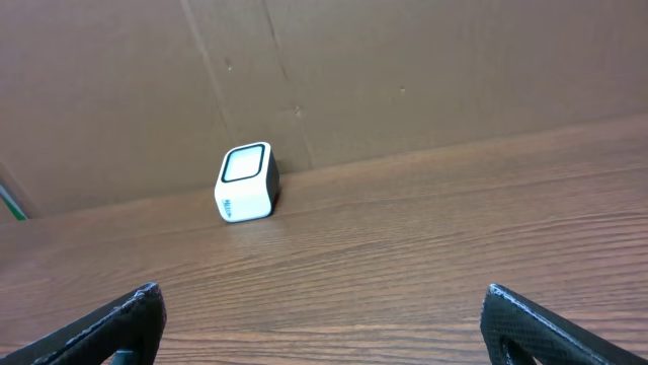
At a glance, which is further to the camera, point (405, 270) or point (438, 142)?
point (438, 142)

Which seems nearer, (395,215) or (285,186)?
(395,215)

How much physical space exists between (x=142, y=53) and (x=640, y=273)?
0.771 metres

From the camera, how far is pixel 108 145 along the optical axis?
0.736 metres

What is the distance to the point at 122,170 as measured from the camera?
2.503ft

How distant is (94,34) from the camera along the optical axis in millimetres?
620

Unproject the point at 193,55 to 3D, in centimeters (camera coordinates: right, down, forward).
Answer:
(-23.5, -23.2, 60.3)

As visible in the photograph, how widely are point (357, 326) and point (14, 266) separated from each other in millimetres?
690

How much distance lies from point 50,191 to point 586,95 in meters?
1.182

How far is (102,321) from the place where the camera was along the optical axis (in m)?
0.071

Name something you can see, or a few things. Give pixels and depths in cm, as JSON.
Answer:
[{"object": "brown cardboard wall", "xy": [406, 70], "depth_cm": 55.1}]

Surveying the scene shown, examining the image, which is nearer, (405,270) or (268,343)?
(268,343)

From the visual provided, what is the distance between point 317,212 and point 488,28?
0.387 meters

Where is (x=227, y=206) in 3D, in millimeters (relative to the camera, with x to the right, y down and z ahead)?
(-150, 40, 528)

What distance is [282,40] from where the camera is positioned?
563 mm

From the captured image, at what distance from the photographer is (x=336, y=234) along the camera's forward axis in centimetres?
44.0

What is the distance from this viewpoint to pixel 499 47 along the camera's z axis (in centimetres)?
51.2

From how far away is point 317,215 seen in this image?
496 mm
